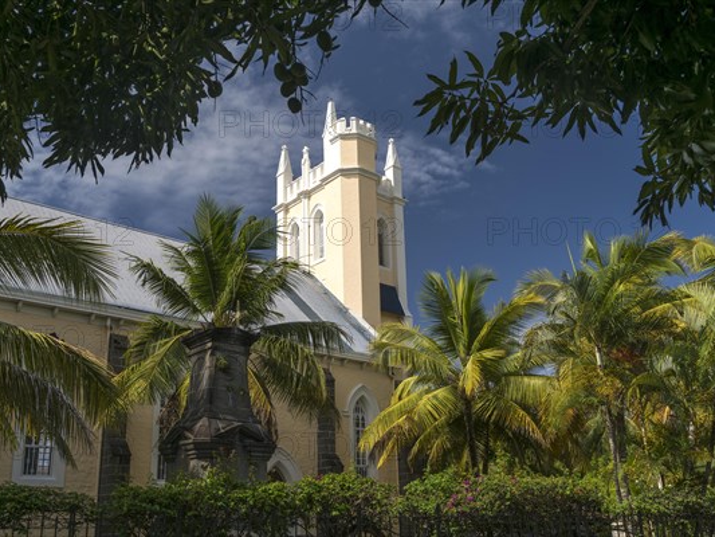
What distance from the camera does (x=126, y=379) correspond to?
622 inches

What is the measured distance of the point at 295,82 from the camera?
14.7ft

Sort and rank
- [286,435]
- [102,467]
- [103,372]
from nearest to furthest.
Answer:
[103,372]
[102,467]
[286,435]

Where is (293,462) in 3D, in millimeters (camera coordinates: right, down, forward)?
(-2127, 6401, 26966)

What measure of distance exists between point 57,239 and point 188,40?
6774mm

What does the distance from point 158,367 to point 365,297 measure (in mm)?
20474

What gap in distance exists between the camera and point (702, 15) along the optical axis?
3.63 m

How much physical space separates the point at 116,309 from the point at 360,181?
16576 mm

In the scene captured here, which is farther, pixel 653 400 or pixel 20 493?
pixel 653 400

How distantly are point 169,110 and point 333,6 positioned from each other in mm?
1228

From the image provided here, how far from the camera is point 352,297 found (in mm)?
35531

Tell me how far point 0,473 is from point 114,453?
2.76 m

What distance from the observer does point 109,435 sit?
2183 centimetres

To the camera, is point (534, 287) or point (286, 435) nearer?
point (534, 287)

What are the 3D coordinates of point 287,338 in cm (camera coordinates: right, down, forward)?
(-149, 150, 1742)

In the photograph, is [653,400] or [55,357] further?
[653,400]

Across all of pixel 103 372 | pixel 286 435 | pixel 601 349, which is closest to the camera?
pixel 103 372

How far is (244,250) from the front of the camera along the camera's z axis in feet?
53.6

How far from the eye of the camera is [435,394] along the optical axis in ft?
71.1

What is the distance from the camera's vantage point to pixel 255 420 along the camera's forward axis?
12.5 m

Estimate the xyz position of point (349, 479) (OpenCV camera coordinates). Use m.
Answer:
(-0.12, 3.03, 11.72)

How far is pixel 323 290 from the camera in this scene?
1407 inches

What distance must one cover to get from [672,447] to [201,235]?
10.8 m
